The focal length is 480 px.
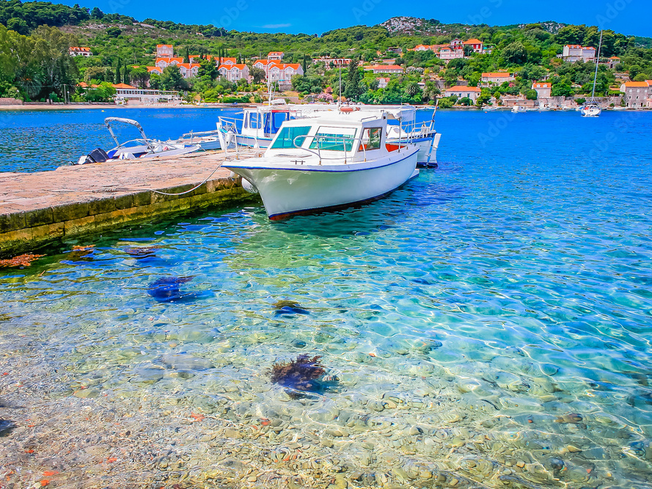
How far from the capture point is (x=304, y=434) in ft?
13.1

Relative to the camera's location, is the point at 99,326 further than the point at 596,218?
No

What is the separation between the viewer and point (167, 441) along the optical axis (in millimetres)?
3845

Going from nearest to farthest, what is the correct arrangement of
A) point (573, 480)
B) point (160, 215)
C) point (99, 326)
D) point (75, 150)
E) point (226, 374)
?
point (573, 480), point (226, 374), point (99, 326), point (160, 215), point (75, 150)

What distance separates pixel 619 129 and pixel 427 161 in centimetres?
4303

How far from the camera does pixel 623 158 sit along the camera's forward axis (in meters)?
25.5

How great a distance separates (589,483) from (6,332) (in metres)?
6.09

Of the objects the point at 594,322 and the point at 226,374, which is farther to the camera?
the point at 594,322

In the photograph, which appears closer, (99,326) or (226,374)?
(226,374)

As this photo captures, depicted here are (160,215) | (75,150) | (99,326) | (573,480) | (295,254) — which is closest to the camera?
(573,480)

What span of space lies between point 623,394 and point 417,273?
3.74 metres

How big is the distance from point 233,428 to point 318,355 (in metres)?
1.50

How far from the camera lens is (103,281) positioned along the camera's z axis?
745cm

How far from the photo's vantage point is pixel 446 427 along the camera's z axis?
4.20m

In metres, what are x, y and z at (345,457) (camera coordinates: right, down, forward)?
(0.15, 1.65, 3.75)

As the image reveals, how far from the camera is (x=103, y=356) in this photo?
16.9 feet

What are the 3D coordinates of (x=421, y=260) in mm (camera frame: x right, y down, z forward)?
(1730, 292, 8807)

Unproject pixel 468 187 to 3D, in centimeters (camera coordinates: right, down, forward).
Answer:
(501, -202, 1711)

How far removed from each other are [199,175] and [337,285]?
7.84 m

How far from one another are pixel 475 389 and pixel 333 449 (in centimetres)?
171

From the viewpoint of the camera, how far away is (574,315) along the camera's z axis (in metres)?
6.44

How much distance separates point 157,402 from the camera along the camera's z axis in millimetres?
4384

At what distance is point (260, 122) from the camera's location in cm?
2124
